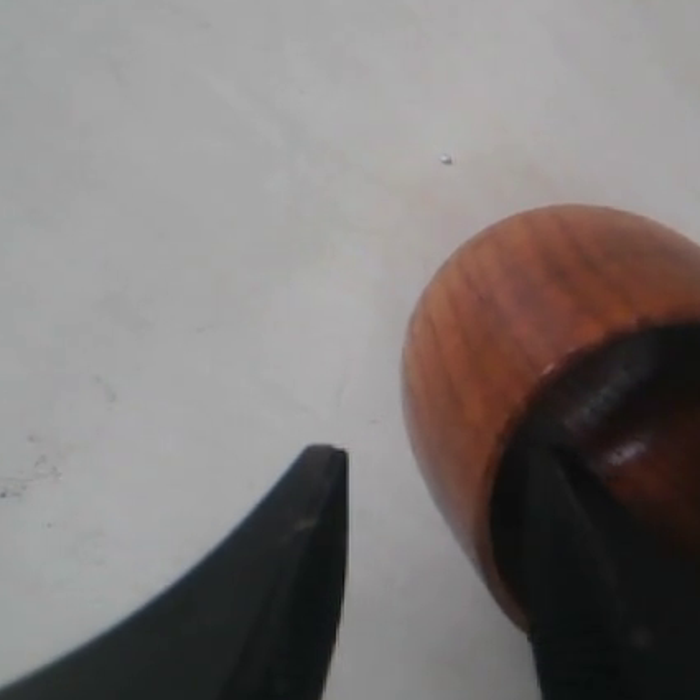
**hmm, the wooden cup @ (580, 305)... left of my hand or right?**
right

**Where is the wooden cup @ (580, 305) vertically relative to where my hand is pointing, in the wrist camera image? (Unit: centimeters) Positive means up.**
2.4

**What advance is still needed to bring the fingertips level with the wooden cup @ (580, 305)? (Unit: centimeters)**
1.8

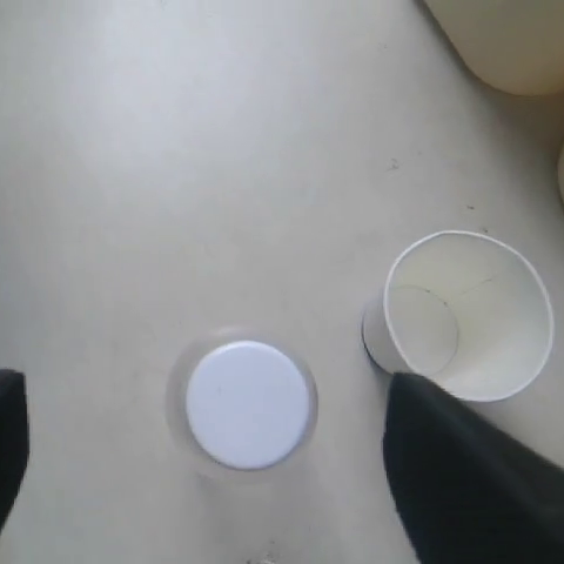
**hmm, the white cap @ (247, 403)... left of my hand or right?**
right

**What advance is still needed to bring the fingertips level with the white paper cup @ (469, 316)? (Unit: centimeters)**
18.5

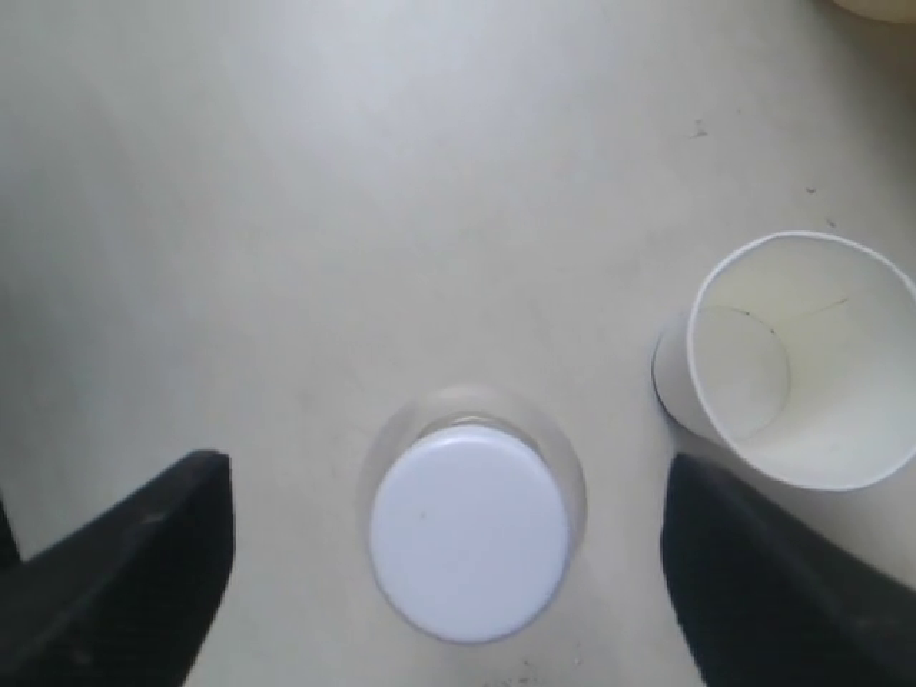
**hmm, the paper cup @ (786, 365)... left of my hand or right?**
right

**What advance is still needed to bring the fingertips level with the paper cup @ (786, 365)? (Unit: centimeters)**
15.7

